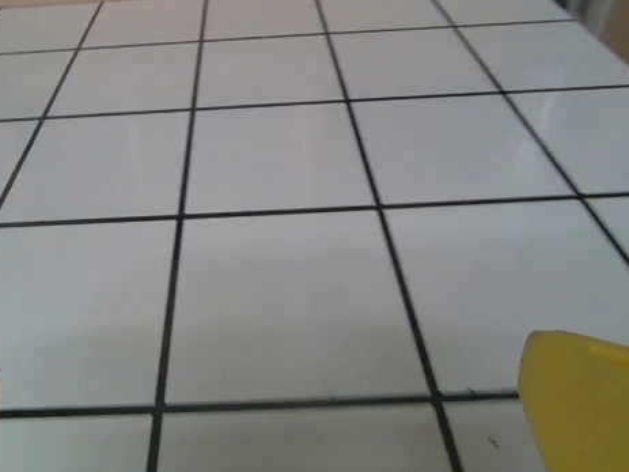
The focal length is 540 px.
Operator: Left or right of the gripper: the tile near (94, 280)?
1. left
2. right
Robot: 1.
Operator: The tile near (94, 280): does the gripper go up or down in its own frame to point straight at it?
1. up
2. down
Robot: 2.
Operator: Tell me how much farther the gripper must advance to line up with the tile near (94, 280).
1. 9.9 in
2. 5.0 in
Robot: 2.
